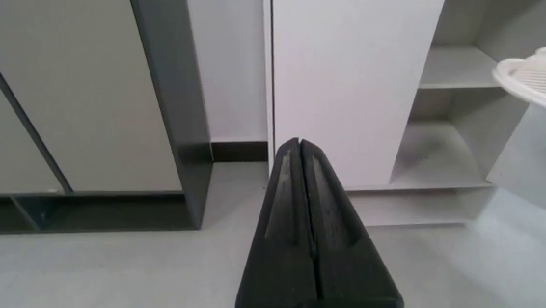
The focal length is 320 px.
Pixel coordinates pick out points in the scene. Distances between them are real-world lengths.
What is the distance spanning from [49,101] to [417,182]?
638mm

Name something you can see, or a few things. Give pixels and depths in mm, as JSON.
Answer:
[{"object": "floor", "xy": [111, 274], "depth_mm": 608}]

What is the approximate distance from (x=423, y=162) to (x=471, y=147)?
11.1cm

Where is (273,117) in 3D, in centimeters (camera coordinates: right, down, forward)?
(0.1, -5.7, 50.4)

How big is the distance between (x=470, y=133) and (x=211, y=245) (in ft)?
1.92

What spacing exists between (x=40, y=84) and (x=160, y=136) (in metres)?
0.18

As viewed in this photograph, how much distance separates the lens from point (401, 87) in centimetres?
46.9

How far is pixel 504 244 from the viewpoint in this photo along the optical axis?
0.66 metres

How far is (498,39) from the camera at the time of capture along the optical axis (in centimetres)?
58.1

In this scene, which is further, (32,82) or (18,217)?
(18,217)

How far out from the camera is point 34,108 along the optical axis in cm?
48.1

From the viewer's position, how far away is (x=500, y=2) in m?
0.57

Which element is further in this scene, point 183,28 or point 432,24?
point 183,28

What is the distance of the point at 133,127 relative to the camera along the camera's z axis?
19.82 inches

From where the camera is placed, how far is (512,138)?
1.765 ft

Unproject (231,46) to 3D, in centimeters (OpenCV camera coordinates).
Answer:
(-8.6, -22.1, 66.3)

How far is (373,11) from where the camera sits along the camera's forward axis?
403 millimetres

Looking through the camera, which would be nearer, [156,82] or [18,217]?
[156,82]
